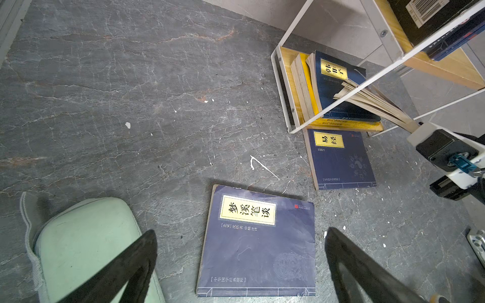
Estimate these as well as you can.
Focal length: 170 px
Would at least one of these be false in the camera view: 'the blue book at 334,70 is right of the gripper', 'the gripper is left of the blue book at 334,70'?
no
If the left and right halves of the photo were swapped, would the blue book at 334,70 end up in the left half?
yes
Scrolling through this picture from its lower end, which of the blue book at 334,70 or the navy book at 258,249 do you come across first?
the navy book
